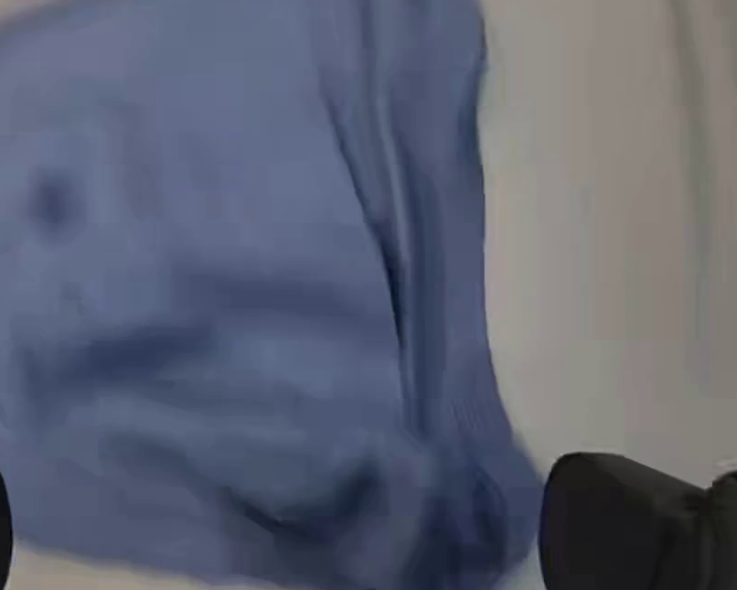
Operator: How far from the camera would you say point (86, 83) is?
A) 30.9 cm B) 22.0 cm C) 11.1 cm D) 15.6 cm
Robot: A
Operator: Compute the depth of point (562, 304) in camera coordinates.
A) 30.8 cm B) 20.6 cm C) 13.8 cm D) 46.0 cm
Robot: B
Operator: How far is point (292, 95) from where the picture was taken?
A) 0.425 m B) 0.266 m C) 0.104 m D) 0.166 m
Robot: B
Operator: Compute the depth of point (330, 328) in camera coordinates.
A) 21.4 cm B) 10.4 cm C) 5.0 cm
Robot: A
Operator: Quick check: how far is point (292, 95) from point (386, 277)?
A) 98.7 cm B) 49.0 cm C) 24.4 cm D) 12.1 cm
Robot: D
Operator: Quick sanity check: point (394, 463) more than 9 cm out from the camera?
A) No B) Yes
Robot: B
